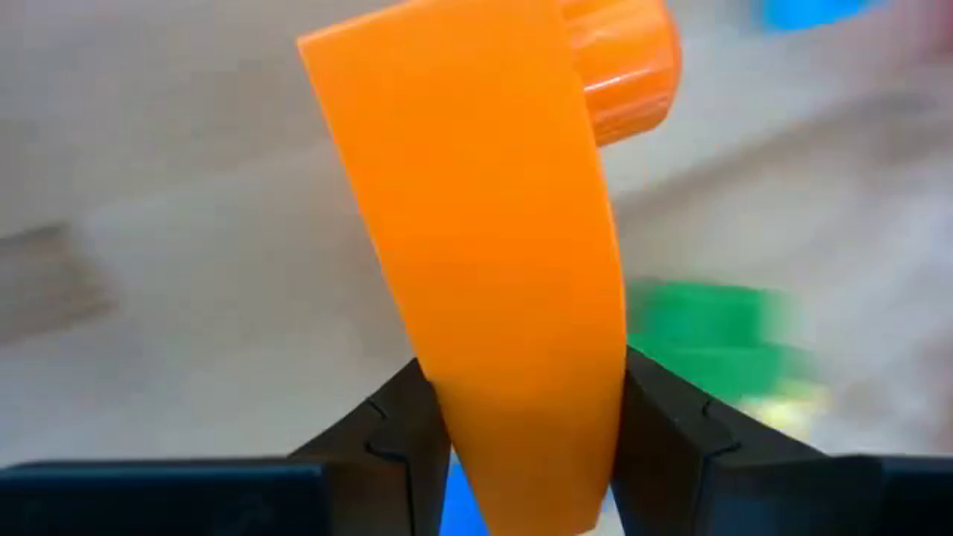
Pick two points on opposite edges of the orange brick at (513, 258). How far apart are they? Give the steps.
True size ≈ 3.5 cm
Opposite edges: (397, 301), (612, 222)
Size in pixels = sqrt((612 - 397)^2 + (301 - 222)^2) = 229 px
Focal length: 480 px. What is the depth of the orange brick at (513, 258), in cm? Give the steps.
Distance = focal length * true size / size in pixels = 480 * 3.5 / 229 = 7.3 cm
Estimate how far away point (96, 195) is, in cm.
10.6
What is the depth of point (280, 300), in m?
0.127
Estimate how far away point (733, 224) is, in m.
0.190
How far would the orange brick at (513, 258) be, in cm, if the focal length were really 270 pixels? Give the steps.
Distance = focal length * true size / size in pixels = 270 * 3.5 / 229 = 4.1 cm
